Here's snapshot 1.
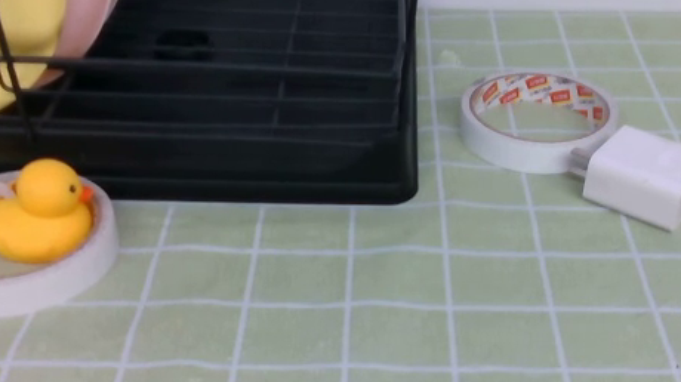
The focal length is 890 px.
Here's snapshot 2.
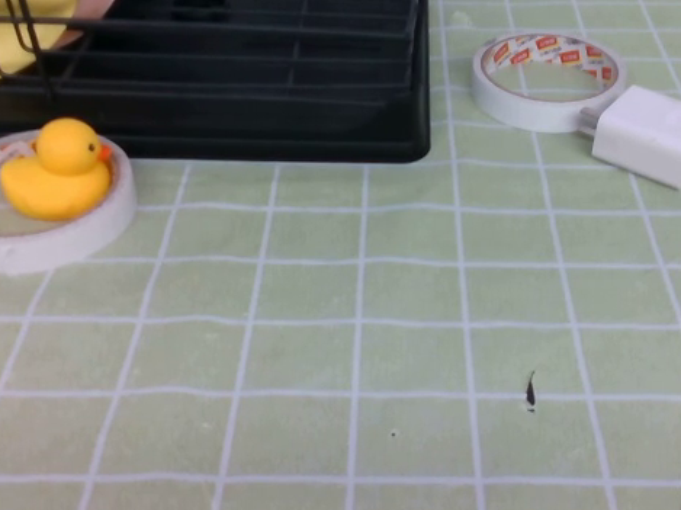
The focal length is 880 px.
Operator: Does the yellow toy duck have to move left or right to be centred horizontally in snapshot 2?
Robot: right
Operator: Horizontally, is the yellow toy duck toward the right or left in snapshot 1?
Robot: left
